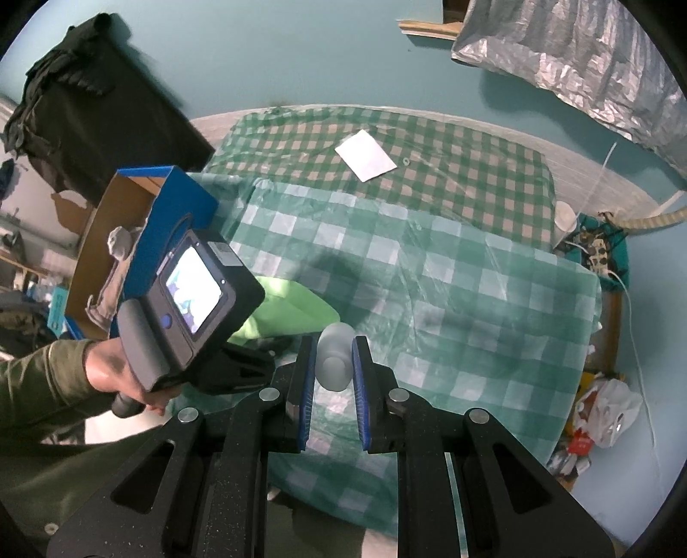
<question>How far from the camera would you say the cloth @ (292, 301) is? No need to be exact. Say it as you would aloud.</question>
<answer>Twelve inches.</answer>
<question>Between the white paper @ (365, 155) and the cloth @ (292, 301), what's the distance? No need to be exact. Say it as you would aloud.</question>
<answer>Twenty-three inches.</answer>
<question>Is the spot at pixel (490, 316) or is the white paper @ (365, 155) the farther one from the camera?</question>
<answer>The white paper @ (365, 155).</answer>
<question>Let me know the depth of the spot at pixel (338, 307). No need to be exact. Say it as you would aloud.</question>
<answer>Twelve inches.</answer>
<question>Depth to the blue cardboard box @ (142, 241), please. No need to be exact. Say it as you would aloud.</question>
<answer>Eleven inches.</answer>
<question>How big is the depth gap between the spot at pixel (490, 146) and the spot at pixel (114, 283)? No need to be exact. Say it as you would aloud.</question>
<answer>Eleven inches.</answer>
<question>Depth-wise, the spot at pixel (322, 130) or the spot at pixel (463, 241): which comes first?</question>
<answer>The spot at pixel (463, 241).</answer>
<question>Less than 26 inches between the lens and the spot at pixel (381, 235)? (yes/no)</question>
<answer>Yes.</answer>
